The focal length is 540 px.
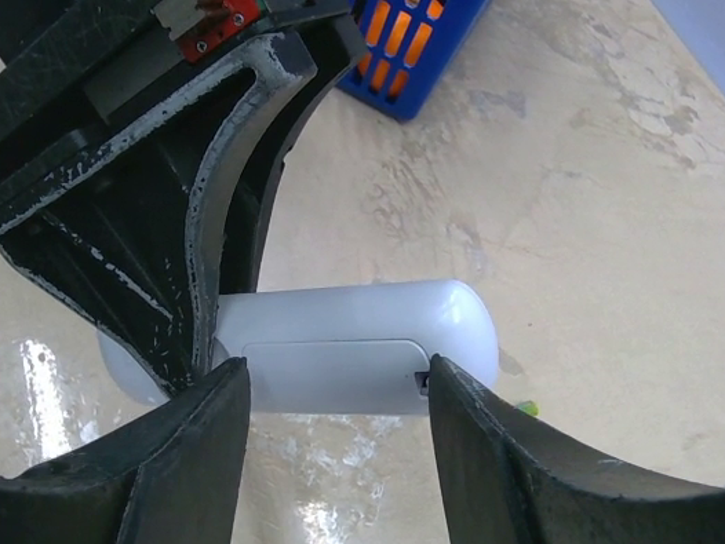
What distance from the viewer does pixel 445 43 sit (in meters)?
0.36

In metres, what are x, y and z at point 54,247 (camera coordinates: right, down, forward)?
(-0.088, -0.007, 0.152)

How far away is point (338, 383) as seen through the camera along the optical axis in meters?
0.16

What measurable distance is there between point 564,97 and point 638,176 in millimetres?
98

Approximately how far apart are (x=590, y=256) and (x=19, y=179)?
15.39 inches

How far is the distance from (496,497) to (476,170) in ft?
1.24

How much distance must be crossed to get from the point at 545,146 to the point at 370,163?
0.16 metres

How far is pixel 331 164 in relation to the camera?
1.328 ft

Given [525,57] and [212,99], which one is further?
[525,57]

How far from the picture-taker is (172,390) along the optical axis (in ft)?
0.57

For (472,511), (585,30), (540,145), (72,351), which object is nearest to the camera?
(472,511)

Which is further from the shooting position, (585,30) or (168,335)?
(585,30)

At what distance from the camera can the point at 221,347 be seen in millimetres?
170

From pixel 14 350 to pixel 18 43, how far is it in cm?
22.5

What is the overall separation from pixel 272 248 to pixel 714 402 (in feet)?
1.08

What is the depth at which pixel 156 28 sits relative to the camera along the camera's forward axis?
0.364 feet

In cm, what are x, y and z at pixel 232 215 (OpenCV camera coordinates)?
(-4.1, -1.8, 17.1)

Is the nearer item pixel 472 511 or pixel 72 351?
pixel 472 511

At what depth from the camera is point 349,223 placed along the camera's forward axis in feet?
1.26

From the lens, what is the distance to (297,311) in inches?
6.42

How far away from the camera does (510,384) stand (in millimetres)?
354

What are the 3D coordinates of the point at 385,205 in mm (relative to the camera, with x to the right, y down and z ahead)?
(16, -48, 399)

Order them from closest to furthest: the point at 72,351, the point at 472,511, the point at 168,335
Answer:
the point at 472,511 < the point at 168,335 < the point at 72,351
